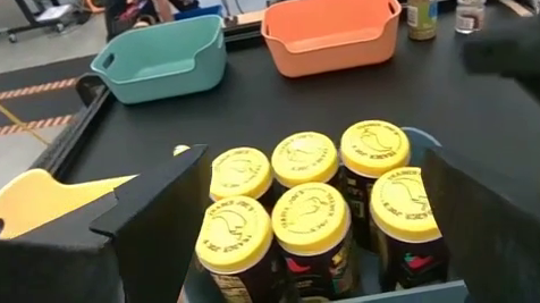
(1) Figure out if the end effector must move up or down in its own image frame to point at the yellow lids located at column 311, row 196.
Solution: down
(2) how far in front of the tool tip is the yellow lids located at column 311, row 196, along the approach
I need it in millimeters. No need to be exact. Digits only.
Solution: 112
